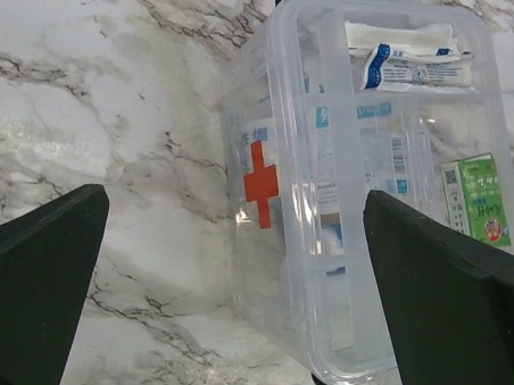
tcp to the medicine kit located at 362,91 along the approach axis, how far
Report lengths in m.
Around 0.118 meters forward.
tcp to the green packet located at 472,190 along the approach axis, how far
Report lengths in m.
Around 0.074 meters forward.
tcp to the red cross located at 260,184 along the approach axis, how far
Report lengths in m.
Around 0.084 meters forward.
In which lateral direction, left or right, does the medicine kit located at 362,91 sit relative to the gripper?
It's right for the medicine kit located at 362,91.
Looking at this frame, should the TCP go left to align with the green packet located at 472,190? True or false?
false
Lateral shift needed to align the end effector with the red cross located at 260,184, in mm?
14 millimeters right, more or less.
